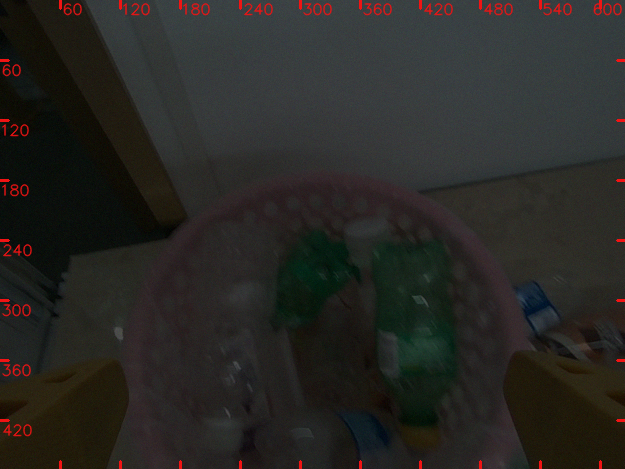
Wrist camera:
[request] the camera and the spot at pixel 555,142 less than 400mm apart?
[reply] Nope
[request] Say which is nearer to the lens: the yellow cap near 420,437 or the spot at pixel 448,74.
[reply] The yellow cap near 420,437
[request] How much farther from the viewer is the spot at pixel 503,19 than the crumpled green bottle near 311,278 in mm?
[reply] 108mm
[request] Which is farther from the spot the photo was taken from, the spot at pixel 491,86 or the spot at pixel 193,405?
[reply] The spot at pixel 491,86
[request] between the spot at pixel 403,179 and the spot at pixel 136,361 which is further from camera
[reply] The spot at pixel 403,179
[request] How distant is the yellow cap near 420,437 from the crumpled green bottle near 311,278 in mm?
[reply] 149mm
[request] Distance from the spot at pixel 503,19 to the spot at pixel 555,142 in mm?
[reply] 279mm
